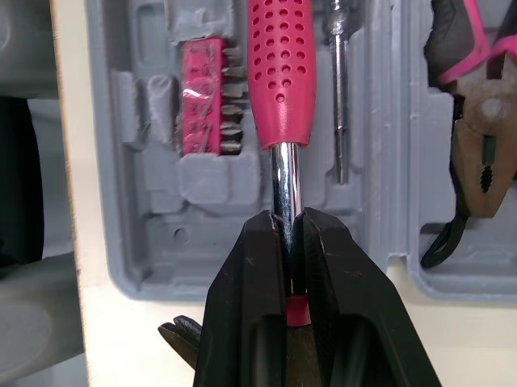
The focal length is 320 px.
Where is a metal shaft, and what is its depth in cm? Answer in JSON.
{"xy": [287, 205], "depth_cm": 9.8}
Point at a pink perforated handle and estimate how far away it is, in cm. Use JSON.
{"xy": [280, 31], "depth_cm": 10.2}
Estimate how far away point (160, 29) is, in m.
0.139
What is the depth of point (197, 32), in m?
0.128
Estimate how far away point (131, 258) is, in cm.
14.2
